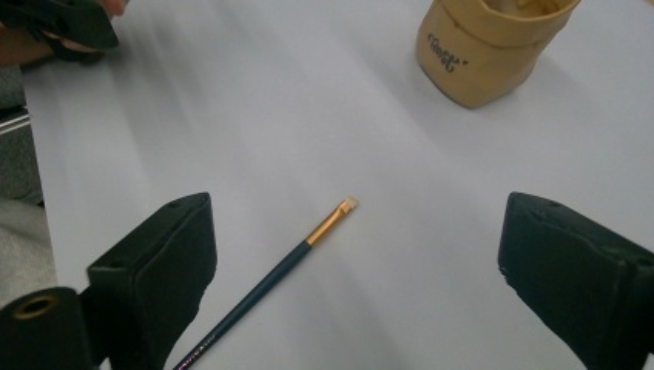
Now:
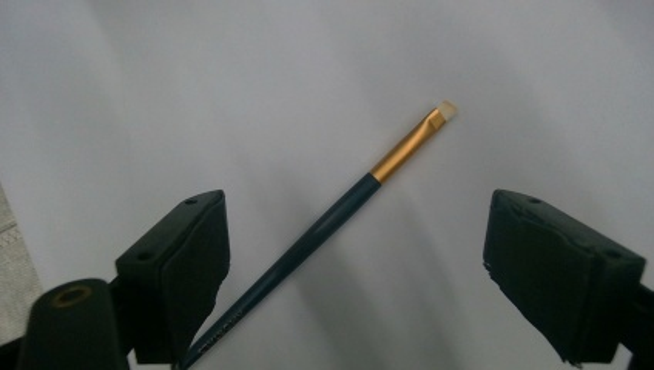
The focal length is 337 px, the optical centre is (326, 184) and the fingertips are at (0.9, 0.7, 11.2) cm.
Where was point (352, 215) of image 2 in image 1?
[294, 269]
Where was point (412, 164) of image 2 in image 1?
[333, 235]
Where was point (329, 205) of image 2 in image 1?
[279, 263]
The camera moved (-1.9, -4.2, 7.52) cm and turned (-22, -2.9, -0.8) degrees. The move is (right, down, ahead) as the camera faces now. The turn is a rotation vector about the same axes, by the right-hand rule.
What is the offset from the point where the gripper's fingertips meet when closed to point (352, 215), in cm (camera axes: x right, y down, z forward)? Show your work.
Match in image 1: (294, 269)
Lens distortion: small
Corrected for the turn = (294, 269) rotated by (22, 2.9, 0.8) degrees = (312, 137)
Parallax in y = 137 - 215 = -78 px
Pixels from centre = 137 - 184 = -47 px
Depth = (focal length · move down - pixels from centre · move ahead) / parallax = (337 · (-4.2) - (-47) · 7.52) / (-78) = (-1415.4 - (-353.44)) / (-78) = -1061.96 / (-78) = 13.6 cm
Right of the camera = (x - centre x) · depth / focal length = (352 - 326) · 13.6 / 337 = 1.0 cm
Down from the camera = (y - centre y) · depth / focal length = (215 - 184) · 13.6 / 337 = 1.3 cm
Offset = (right, down, depth) - fingertips = (1.0, 1.3, 13.6) - (0.9, 0.7, 11.2) = (0.1, 0.6, 2.4) cm
Between the fingers? no
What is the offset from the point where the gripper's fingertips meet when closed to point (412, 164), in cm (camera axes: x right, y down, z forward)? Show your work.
Match in image 1: (333, 235)
Lens distortion: small
Corrected for the turn = (333, 235) rotated by (22, 2.9, 0.8) degrees = (351, 104)
Parallax in x = 351 - 412 = -61 px
Pixels from centre = 351 - 326 = 25 px
Depth = (focal length · move right - pixels from centre · move ahead) / parallax = (337 · (-1.9) - 25 · 7.52) / (-61) = (-640.3 - 188) / (-61) = -828.3 / (-61) = 13.6 cm
Right of the camera = (x - centre x) · depth / focal length = (412 - 326) · 13.6 / 337 = 3.5 cm
Down from the camera = (y - centre y) · depth / focal length = (164 - 184) · 13.6 / 337 = -0.8 cm
Offset = (right, down, depth) - fingertips = (3.5, -0.8, 13.6) - (0.9, 0.7, 11.2) = (2.6, -1.5, 2.4) cm
Between the fingers? no
